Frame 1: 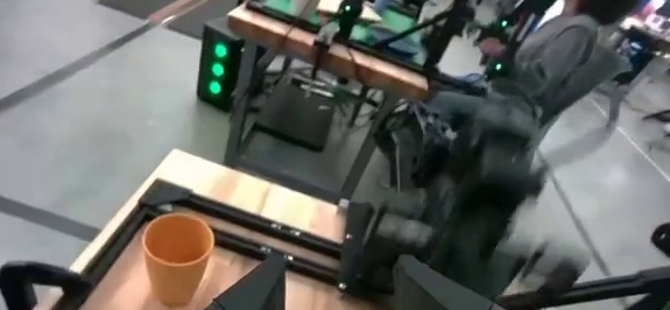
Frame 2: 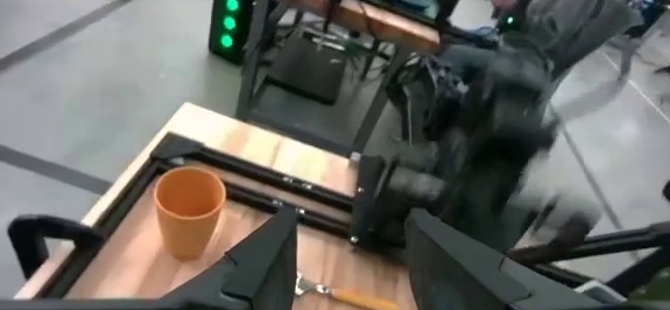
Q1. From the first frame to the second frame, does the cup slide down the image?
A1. no

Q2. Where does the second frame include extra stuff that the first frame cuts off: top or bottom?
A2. bottom

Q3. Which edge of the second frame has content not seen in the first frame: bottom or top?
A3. bottom

